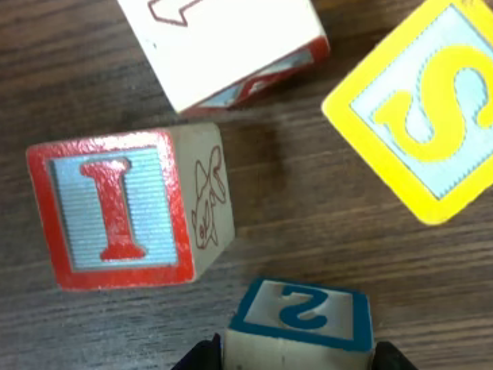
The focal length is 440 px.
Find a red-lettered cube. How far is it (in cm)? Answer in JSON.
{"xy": [133, 195], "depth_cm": 8.1}
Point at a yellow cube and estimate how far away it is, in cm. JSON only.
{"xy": [445, 107], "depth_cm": 7.1}
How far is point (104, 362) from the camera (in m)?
0.126
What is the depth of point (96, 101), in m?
0.109
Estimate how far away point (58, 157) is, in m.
0.081
